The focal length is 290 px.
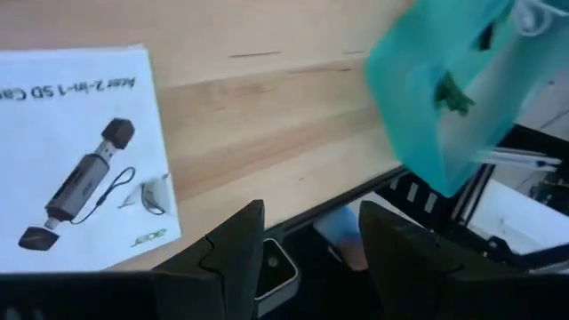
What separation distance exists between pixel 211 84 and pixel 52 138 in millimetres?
76

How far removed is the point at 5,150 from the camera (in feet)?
0.352

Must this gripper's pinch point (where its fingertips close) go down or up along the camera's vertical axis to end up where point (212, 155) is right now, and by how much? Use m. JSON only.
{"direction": "up", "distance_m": 0.024}

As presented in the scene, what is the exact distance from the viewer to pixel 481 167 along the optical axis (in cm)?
49.3

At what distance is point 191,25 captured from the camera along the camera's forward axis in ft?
0.454

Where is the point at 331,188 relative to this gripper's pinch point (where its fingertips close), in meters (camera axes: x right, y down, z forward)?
(0.033, 0.006, 0.173)

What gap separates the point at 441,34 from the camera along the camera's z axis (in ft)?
0.660

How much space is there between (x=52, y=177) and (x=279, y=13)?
0.450 feet

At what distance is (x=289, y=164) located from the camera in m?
0.230

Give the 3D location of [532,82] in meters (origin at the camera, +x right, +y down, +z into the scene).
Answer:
(0.288, -0.094, 0.334)

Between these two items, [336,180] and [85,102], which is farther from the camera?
[336,180]

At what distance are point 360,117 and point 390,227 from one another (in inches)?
7.32

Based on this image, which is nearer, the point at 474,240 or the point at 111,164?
the point at 111,164

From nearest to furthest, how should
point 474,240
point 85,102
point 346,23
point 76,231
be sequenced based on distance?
point 85,102 → point 76,231 → point 346,23 → point 474,240

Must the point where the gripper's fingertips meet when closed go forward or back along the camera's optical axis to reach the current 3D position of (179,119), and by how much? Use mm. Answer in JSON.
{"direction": "forward", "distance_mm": 48}

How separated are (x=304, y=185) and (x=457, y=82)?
0.731 ft

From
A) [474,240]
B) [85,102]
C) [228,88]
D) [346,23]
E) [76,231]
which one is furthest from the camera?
[474,240]

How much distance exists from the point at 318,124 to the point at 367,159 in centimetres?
9.5

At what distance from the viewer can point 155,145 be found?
0.140 meters

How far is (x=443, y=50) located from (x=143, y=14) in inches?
7.06

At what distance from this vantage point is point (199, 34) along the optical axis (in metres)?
0.142

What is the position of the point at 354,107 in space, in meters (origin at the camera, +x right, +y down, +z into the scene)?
(0.057, -0.047, 0.243)

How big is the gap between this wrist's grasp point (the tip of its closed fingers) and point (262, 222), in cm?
2.3

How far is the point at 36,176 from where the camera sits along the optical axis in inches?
4.60

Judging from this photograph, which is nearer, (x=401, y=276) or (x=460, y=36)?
(x=401, y=276)

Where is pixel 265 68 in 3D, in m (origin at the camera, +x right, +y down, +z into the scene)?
(-0.013, -0.057, 0.174)

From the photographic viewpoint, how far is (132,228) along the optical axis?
0.155 m
